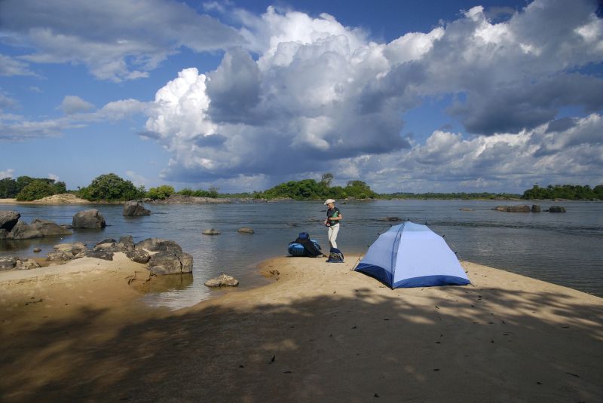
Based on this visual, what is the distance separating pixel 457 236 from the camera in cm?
3469

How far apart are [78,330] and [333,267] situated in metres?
9.68

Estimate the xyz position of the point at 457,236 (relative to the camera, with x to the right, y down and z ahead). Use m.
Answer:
(14.75, 3.36, 34.09)

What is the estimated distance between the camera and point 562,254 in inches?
910

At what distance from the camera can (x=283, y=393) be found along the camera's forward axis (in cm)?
553

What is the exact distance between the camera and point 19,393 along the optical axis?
5844 mm

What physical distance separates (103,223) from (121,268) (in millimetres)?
30116

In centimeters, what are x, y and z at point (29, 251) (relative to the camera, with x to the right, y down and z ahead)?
(-1766, 322, 2331)

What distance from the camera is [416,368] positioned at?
632 centimetres

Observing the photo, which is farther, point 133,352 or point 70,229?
point 70,229

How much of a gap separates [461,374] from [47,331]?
31.1ft

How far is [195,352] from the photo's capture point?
7281 mm

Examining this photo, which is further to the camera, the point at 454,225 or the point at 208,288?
the point at 454,225

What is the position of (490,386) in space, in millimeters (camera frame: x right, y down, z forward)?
(3000, 2934, 5715)

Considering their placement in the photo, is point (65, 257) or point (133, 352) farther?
point (65, 257)

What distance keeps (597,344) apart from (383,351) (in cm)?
459

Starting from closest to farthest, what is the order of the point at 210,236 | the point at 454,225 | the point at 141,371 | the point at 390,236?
the point at 141,371, the point at 390,236, the point at 210,236, the point at 454,225

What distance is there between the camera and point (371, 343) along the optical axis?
7508 millimetres

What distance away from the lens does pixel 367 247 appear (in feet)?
85.0

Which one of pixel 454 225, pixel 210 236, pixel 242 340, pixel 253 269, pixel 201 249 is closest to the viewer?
pixel 242 340

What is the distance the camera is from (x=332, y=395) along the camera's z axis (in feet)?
17.9

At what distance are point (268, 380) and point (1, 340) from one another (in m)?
6.76

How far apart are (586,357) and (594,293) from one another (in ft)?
29.9
